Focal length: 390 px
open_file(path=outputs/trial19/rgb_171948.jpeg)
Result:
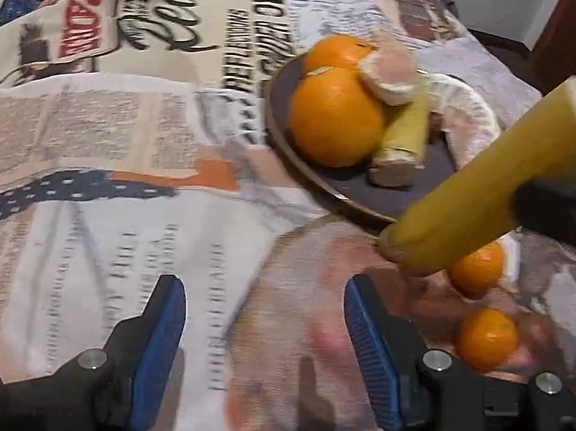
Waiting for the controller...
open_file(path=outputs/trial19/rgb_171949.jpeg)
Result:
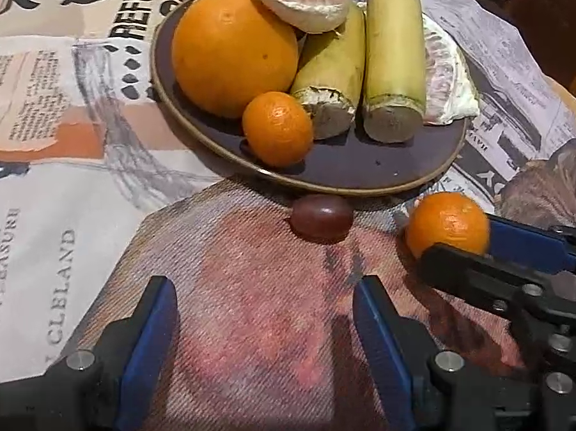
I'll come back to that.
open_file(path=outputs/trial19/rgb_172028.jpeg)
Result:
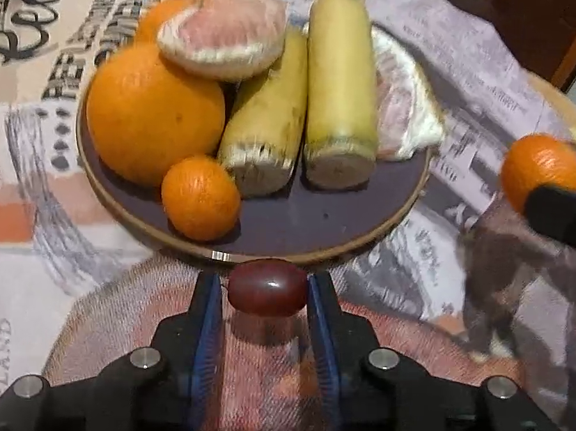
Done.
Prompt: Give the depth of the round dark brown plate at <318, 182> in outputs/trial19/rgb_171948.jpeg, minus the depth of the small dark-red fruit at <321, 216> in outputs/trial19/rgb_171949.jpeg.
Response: 7.1 centimeters

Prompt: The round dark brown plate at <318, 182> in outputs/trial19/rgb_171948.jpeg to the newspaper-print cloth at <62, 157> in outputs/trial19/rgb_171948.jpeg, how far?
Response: about 15.7 centimeters

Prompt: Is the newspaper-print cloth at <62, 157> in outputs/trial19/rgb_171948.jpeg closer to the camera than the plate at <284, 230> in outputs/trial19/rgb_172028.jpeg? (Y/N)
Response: N

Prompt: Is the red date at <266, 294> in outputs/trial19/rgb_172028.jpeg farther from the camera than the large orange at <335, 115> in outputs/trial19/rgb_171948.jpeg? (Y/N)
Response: N

